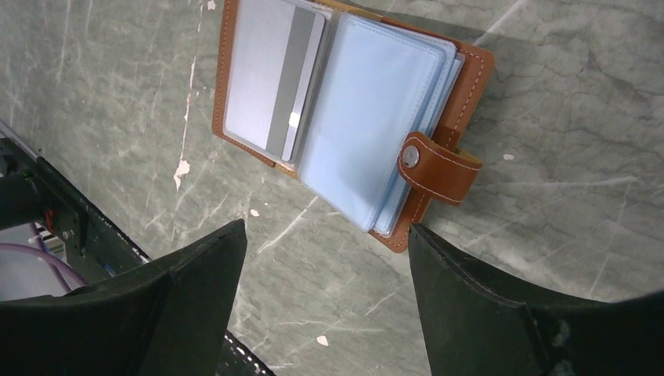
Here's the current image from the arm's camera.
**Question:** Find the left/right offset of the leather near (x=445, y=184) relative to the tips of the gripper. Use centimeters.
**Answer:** right: 5.1

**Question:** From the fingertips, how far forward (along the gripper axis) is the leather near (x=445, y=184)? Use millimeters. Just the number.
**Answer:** 12

